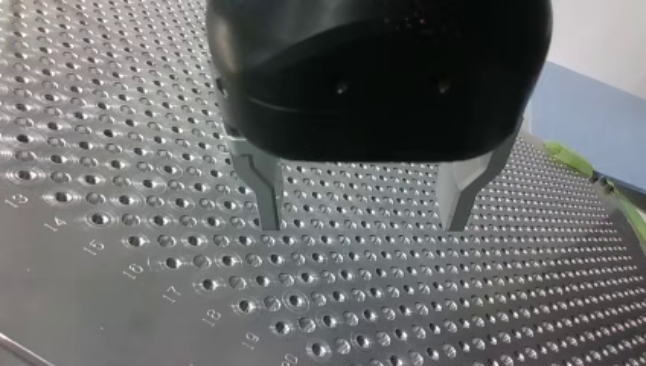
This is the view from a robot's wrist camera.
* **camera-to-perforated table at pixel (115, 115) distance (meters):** 0.29
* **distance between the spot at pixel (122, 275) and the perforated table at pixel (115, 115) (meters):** 0.13
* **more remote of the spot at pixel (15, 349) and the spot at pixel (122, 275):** spot at pixel (122, 275)
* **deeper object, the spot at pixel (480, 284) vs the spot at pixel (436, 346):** spot at pixel (480, 284)
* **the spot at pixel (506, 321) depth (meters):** 0.31
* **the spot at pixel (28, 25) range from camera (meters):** 0.32
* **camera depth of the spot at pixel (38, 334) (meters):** 0.17
